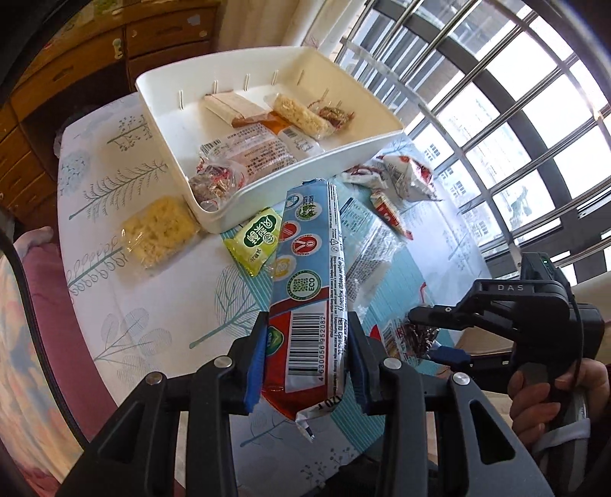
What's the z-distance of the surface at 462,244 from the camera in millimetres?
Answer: Depth: 396 mm.
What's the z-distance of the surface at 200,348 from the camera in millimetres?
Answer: Depth: 206 mm.
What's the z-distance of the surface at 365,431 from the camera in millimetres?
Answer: Depth: 229 mm.
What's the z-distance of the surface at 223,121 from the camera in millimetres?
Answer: Depth: 291 mm.
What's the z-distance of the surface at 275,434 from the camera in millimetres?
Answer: Depth: 200 mm.
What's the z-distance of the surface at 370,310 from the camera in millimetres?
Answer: Depth: 280 mm.
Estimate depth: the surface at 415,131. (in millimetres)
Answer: Somewhere near 496 mm.
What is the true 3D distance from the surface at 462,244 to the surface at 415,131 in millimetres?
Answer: 319 mm
